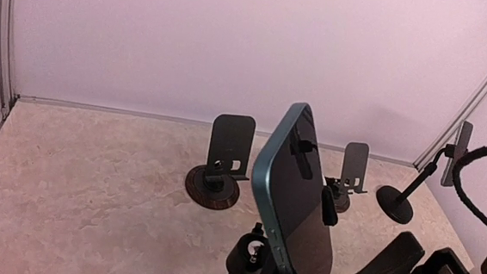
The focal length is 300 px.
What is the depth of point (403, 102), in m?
0.753
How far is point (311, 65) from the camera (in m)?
0.606
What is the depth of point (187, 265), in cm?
38.7
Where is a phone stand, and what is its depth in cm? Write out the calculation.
Pixel: (223, 192)
Endpoints: (203, 206), (247, 116)
Apparent span = √((247 − 203)² + (206 − 116)²) = 100 px
Physical span ≈ 15.5 cm
Distance = focal length × physical span ÷ apparent span = 300 × 15.5 ÷ 100 = 46.5 cm
